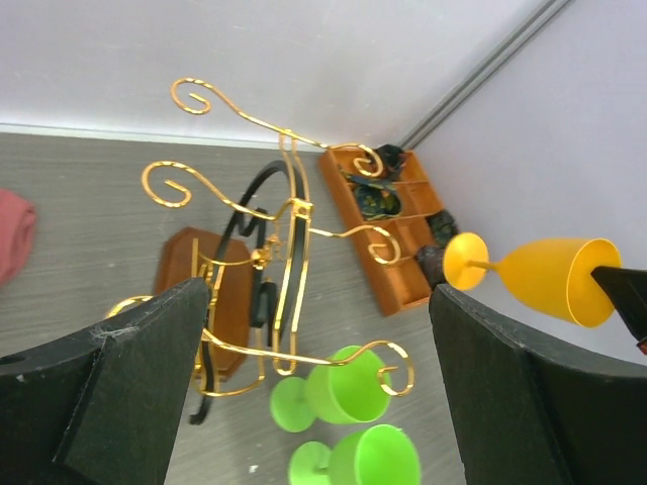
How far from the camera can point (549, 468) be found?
75 millimetres

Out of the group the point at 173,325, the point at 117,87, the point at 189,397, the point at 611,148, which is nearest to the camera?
the point at 173,325

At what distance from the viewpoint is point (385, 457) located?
1.431 ft

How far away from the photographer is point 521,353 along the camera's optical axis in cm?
8.3

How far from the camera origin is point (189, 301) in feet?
0.432

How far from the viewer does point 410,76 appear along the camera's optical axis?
0.759 meters

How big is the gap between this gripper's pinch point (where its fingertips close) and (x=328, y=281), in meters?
0.548

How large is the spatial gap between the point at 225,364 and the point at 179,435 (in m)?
0.099

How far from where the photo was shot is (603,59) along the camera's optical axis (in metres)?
0.648

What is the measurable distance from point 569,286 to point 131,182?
58.6 cm

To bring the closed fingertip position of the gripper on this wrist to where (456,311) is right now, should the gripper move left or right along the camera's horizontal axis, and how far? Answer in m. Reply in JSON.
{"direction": "right", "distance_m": 0.043}

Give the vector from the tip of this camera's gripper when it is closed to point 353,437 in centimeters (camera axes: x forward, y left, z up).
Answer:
(27.6, -3.4, -19.2)

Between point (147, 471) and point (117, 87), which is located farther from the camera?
point (117, 87)

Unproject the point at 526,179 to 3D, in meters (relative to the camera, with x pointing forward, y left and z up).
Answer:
(0.765, -0.394, 0.126)

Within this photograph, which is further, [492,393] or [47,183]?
[47,183]

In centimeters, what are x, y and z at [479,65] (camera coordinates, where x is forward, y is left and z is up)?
(79.1, -31.4, 36.1)

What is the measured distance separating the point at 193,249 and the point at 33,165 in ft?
0.781

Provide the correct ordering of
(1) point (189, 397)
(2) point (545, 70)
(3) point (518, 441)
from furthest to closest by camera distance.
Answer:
(2) point (545, 70) > (1) point (189, 397) > (3) point (518, 441)

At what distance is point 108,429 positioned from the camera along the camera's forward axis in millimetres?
82

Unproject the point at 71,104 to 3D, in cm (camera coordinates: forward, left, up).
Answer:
(56.2, 36.2, 20.0)

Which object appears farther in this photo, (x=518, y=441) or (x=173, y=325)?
(x=173, y=325)

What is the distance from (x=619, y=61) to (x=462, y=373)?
75.2 cm

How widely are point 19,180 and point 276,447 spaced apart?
48.8 centimetres

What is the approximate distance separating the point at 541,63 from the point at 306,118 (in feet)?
1.463

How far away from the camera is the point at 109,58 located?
20.44 inches

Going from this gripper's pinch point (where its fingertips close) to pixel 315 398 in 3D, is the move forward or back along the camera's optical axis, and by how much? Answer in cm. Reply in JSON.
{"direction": "forward", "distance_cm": 29.5}

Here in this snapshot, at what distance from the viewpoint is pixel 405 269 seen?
778 millimetres
